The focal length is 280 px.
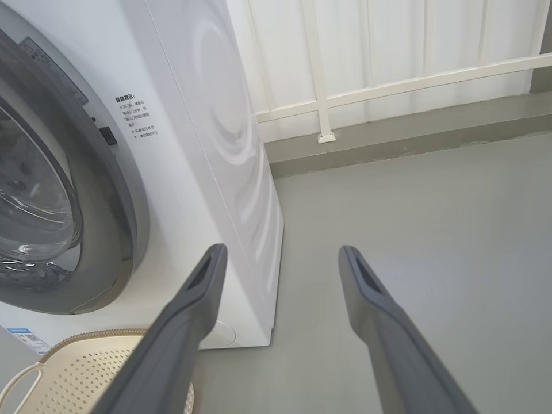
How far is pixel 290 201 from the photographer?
35.80 inches

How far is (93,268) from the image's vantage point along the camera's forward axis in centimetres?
36.2

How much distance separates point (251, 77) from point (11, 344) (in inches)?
41.98

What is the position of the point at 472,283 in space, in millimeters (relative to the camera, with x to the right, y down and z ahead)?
(366, 143, 513)

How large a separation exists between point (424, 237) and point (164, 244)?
559mm

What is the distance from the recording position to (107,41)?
0.252m

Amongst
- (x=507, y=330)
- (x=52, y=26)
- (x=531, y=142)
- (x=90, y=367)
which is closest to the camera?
(x=52, y=26)

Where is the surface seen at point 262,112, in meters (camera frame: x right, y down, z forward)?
(-0.047, -0.342, 1.007)

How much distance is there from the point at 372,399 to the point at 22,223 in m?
0.599

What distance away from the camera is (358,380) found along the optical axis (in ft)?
1.409

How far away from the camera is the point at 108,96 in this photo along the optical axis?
278 millimetres

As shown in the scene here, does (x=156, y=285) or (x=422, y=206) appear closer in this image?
(x=156, y=285)

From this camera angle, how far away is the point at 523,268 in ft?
1.666

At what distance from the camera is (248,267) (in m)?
0.452

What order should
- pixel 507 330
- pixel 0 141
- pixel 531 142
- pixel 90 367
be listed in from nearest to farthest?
pixel 0 141, pixel 507 330, pixel 90 367, pixel 531 142

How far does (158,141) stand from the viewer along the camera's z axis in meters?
0.300

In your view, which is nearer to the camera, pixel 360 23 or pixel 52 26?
pixel 52 26

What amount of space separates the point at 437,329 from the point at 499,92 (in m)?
0.997

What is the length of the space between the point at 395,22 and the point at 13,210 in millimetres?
1095

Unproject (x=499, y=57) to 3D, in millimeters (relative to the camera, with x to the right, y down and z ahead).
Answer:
(749, -501, 904)

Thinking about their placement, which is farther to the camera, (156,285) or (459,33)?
(459,33)

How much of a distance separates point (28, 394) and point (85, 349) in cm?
9.8

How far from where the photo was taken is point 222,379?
0.487m
